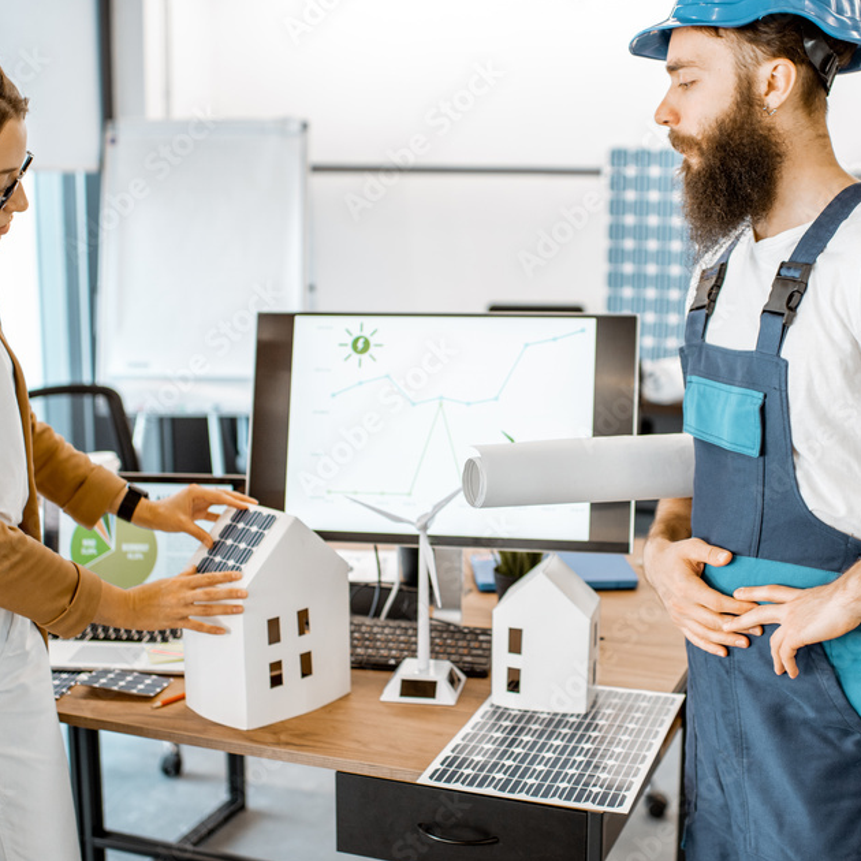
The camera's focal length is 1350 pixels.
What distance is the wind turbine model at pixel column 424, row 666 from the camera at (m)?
1.77

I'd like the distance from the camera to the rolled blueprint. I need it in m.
1.60

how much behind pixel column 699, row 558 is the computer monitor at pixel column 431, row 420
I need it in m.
0.36

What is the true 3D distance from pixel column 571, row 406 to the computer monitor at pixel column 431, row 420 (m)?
0.20

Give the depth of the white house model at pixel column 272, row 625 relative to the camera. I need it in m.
1.65

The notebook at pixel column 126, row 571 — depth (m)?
2.00

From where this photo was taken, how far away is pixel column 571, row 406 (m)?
1.87

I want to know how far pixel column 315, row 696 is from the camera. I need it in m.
1.72

